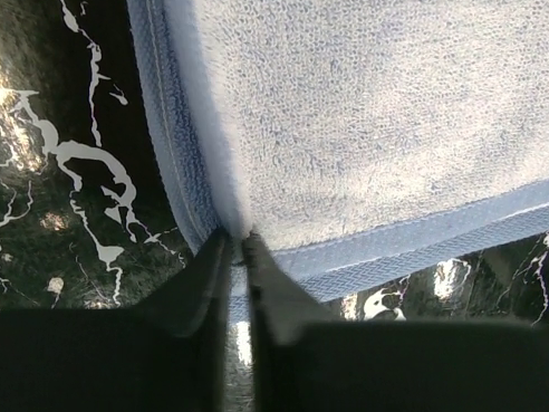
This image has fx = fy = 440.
(1) Give me the range from the camera to the spot at (105, 29). Answer in cm.
Solution: Looking through the camera, the spot at (105, 29) is about 10.5 centimetres away.
(2) How big is the depth gap between the spot at (412, 230) and the spot at (378, 74) (cm)?
Solution: Seen from the camera, the spot at (412, 230) lies further off than the spot at (378, 74) by about 4.0 centimetres.
(3) Not the pixel distance, the real one: how far is the spot at (166, 402) from the spot at (378, 74) (cm)?
Solution: The distance separating the spot at (166, 402) and the spot at (378, 74) is roughly 11.0 centimetres.
